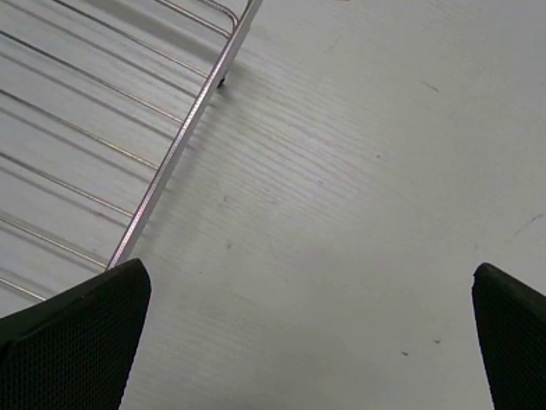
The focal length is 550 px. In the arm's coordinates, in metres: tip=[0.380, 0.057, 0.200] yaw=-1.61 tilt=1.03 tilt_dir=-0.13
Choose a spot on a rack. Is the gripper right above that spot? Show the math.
Rack: pixel (71, 11)
Going straight down, the gripper lands at: (275, 283)
Error right in the picture ≈ -0.129 m
Error up in the picture ≈ 0.163 m
Picture right, in the arm's axes = (cos(yaw), sin(yaw)) = (cos(-1.61), sin(-1.61)) = (-0.039, -0.999)
Picture up, in the arm's axes = (-sin(yaw), cos(yaw)) = (0.999, -0.039)
Move = error right · picture right + error up · picture up = -0.129 · (-0.039, -0.999) + 0.163 · (0.999, -0.039) = (0.168, 0.123) m
Goal = tip + move = (0.380, 0.057) + (0.168, 0.123) = (0.548, 0.180) m
Length of the move = √(0.168² + 0.123²) = 0.208 m
Lined up (within 0.02 m)? 0.208 ≥ 0.02, so no
